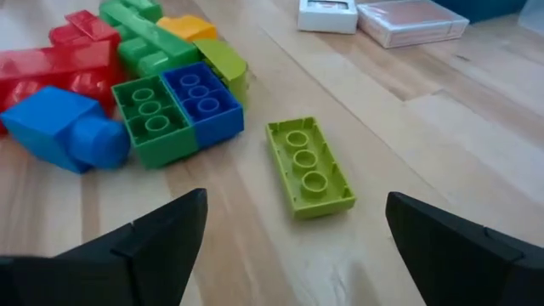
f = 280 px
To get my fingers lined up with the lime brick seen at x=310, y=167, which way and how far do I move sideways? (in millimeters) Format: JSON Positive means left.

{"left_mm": -11}

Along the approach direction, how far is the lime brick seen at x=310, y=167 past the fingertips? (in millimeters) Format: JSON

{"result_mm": 44}

